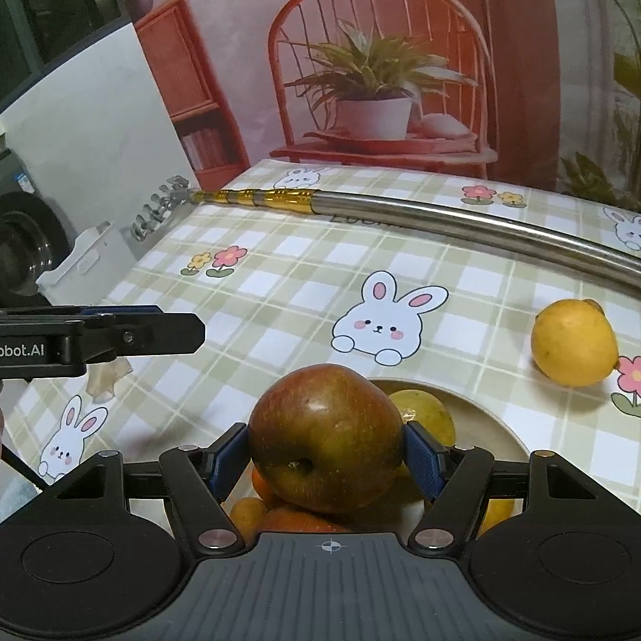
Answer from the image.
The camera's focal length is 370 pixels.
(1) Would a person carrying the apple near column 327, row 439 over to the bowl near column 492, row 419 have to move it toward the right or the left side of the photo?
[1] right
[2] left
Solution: [1]
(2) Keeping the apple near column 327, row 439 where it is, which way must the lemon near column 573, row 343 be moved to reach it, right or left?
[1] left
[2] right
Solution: [1]
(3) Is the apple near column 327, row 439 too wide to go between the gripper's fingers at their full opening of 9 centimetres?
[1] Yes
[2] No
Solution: [2]
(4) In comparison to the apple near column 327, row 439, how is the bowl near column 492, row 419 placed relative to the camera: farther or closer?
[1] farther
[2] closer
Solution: [1]
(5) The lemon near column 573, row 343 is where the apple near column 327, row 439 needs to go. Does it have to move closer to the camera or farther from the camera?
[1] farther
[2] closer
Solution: [1]
